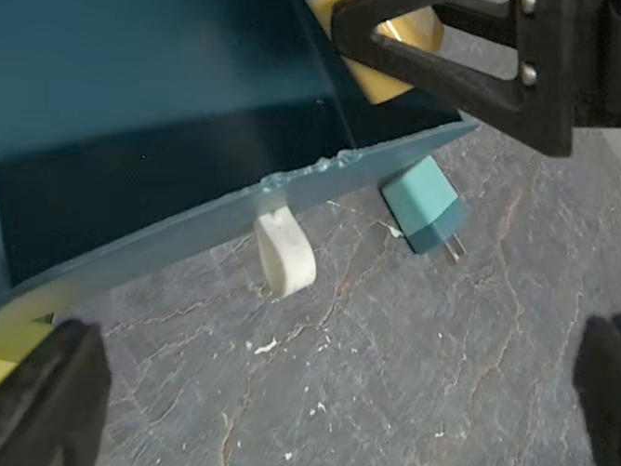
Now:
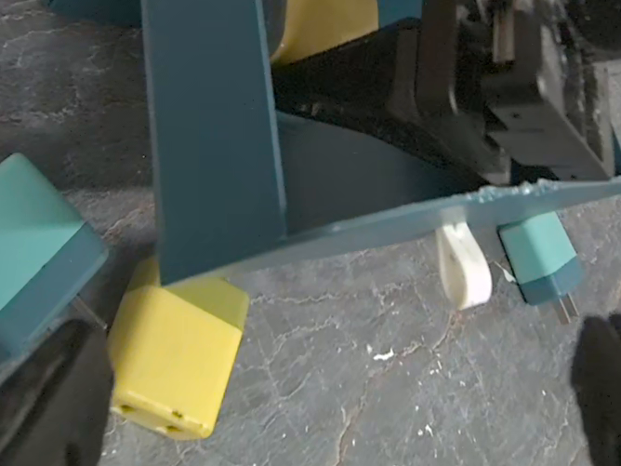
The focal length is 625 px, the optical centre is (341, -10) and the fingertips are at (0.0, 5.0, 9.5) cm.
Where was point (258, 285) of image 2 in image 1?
[114, 314]
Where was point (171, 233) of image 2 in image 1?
out of view
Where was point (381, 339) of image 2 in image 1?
[262, 331]
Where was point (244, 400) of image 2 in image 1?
[108, 439]
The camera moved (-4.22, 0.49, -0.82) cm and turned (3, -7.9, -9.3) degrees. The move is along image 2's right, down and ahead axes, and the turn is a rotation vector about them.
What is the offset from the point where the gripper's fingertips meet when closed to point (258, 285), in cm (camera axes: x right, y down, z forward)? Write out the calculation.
Same point in image 1: (114, 314)
Lens distortion: small
Corrected for the turn = (114, 314) rotated by (-3, 7.9, 9.3) degrees = (152, 307)
Shift in x = 152 − 258 = -106 px
Pixels from centre = 152 − 341 = -189 px
Depth = (focal length × move right − pixels from centre × move ahead) / shift = (625 × (-4.22) − (-189) × (-0.82)) / (-106) = (-2637.5 − 154.98) / (-106) = -2792.48 / (-106) = 26.3 cm
Right of the camera ≈ -3.5 cm
Down from the camera ≈ 11.7 cm
From the fingertips = (right, down, depth) − fingertips = (-3.5, 11.7, 26.3) − (0.0, 5.0, 9.5) = (-3.5, 6.7, 16.8) cm
Between the fingers? no
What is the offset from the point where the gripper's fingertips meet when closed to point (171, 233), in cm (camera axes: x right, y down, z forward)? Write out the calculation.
Same point in image 1: out of view, so can't triangulate
Depth by eye ≈ 16.3 cm
Right of the camera ≈ -4.4 cm
Down from the camera ≈ 5.9 cm
From the fingertips = (right, down, depth) − fingertips = (-4.4, 5.9, 16.3) − (0.0, 5.0, 9.5) = (-4.4, 0.9, 6.8) cm
Between the fingers? no
